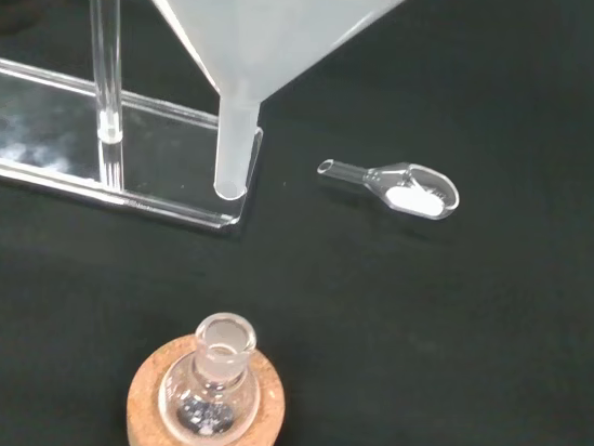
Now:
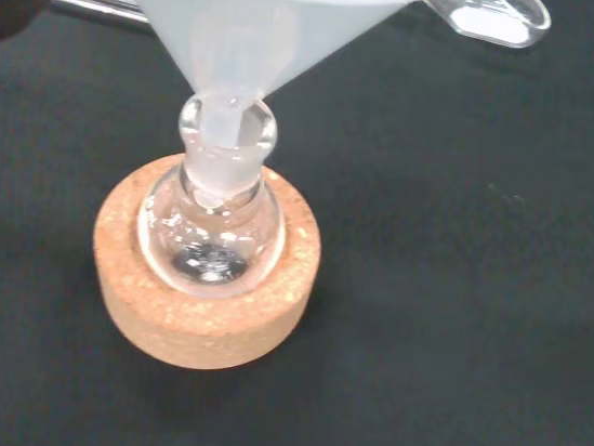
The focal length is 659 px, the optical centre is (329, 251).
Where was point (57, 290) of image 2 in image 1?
[96, 438]
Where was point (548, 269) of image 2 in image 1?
[453, 404]
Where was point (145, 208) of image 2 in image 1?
[165, 386]
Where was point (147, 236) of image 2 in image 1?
[165, 405]
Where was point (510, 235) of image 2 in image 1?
[426, 377]
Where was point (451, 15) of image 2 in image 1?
[387, 194]
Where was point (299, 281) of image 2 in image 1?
[269, 433]
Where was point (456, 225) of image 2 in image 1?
[386, 371]
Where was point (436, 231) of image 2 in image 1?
[371, 376]
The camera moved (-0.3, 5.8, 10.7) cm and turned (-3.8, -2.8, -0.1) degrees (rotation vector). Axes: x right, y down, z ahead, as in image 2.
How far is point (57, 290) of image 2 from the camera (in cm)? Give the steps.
In image 1: (96, 438)
Lens distortion: small
Without the rotation = (96, 438) rotated by (3.8, 2.8, 0.1) degrees = (135, 389)
Shift in y = 389 - 290 = 99 px
Pixels from centre = 389 - 251 = 138 px
Depth = (focal length * move down - pixels from centre * move ahead) / shift = (659 * 5.8 - 138 * 10.7) / 99 = (3822.2 - 1476.6) / 99 = 2345.6 / 99 = 23.7 cm
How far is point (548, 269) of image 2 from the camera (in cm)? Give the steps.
In image 1: (453, 404)
Lens distortion: small
Without the rotation = (453, 404) rotated by (3.8, 2.8, 0.1) degrees = (485, 360)
Shift in y = 360 - 269 = 91 px
Pixels from centre = 360 - 251 = 109 px
Depth = (focal length * move down - pixels from centre * move ahead) / shift = (659 * 5.8 - 109 * 10.7) / 91 = (3822.2 - 1166.3) / 91 = 2655.9 / 91 = 29.2 cm
